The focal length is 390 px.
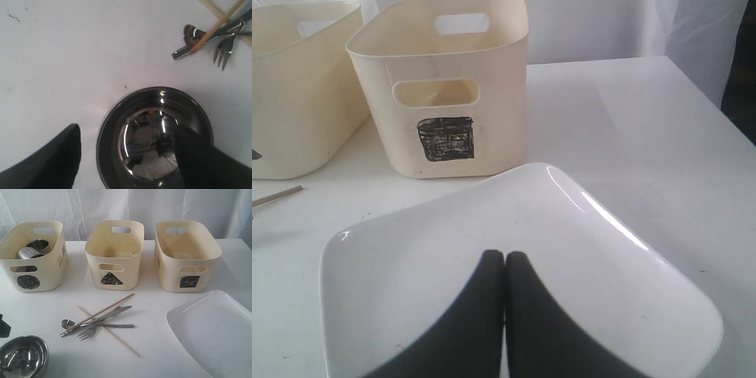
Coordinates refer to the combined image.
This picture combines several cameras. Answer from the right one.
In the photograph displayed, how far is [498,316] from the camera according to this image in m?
0.081

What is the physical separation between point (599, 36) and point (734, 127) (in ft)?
1.051

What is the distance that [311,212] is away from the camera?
393 mm

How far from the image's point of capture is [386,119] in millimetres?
365

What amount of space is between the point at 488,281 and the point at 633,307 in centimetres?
22.7

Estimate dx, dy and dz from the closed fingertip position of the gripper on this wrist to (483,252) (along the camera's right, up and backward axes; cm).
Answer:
(-1.7, -3.6, -21.2)

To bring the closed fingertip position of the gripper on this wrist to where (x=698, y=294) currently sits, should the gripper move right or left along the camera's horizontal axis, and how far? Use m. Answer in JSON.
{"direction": "right", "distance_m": 0.138}

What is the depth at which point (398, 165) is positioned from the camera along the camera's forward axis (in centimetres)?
41.9

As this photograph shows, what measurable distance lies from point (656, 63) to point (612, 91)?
0.140 metres

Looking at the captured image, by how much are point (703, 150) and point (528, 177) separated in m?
0.213

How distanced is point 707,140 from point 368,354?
42.2cm

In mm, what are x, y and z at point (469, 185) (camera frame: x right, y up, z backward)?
(-37, -14, -418)

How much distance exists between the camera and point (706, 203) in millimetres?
375

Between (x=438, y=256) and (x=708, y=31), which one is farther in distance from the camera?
(x=708, y=31)

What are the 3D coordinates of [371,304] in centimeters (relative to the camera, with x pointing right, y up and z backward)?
(-10.0, -10.0, -29.8)

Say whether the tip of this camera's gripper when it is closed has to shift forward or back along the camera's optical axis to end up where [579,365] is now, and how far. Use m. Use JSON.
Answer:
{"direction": "back", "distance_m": 0.057}

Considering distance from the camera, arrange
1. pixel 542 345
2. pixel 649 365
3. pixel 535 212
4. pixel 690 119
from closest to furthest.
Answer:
pixel 542 345
pixel 649 365
pixel 535 212
pixel 690 119

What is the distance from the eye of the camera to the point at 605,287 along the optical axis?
0.300 m

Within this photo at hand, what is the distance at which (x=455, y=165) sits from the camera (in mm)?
408

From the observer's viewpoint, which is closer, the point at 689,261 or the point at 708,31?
the point at 689,261

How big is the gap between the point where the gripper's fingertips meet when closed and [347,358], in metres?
0.199

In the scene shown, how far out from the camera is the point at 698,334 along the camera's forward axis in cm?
26.0

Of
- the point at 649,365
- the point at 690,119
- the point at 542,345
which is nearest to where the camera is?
the point at 542,345

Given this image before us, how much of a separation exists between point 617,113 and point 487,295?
19.24 inches

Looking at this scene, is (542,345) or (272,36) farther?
(272,36)

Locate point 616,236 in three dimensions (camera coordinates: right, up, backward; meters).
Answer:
(0.096, -0.054, -0.330)

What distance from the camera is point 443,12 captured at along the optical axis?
54.9 centimetres
